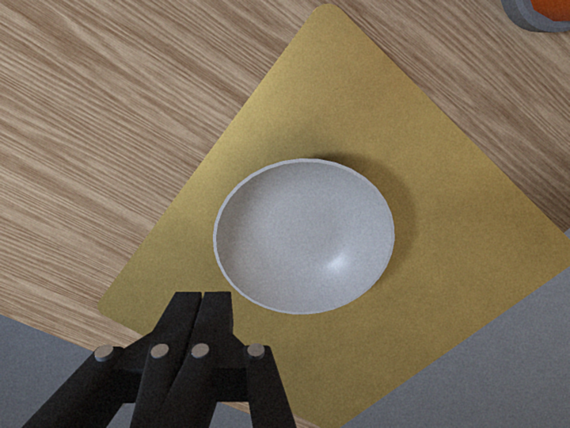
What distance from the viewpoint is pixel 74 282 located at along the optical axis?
40.9cm

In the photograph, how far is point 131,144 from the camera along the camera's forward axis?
1.102 ft

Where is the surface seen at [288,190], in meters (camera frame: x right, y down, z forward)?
(0.004, -0.023, 0.351)

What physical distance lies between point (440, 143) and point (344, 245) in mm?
138

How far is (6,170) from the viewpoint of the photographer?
347 millimetres

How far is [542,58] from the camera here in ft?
0.998

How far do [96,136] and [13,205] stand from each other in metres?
0.125

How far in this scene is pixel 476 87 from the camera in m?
0.315

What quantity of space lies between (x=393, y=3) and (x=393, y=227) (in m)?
0.188

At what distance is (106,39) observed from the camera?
295mm

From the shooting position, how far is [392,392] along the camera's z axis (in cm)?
157.3

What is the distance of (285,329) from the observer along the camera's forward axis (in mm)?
442

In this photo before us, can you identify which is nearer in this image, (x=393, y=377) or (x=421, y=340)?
(x=421, y=340)

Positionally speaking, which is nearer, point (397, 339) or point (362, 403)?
point (397, 339)

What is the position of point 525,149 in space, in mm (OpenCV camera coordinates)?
(233, -63, 341)

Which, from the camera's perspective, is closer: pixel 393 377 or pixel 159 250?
pixel 159 250

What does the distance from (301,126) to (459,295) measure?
278mm
